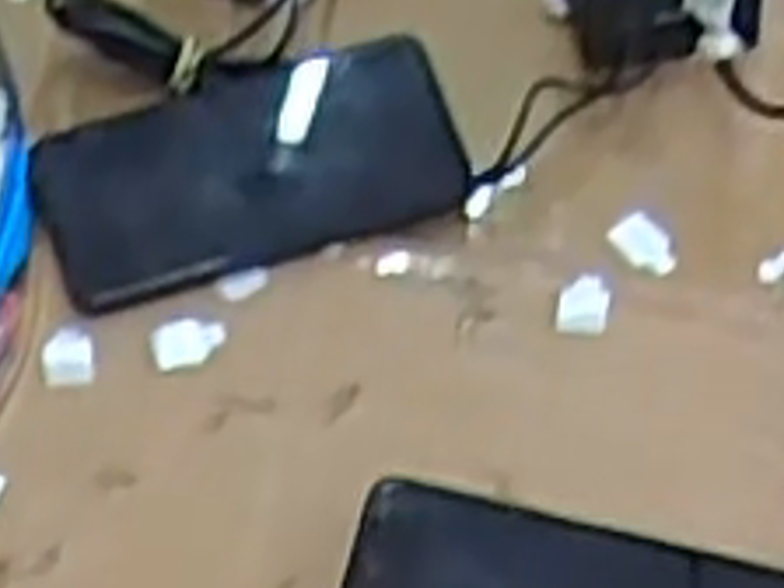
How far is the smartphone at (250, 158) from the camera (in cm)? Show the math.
Opposite edges: (41, 225), (449, 113)
Real size across the view ≈ 16.9 cm
Apparent size = sqrt((449 - 41)^2 + (225 - 113)^2) = 423 px
Focal length ≈ 2000 px
Depth = focal length * real size / apparent size = 2000 * 16.9 / 423 = 79.9 cm
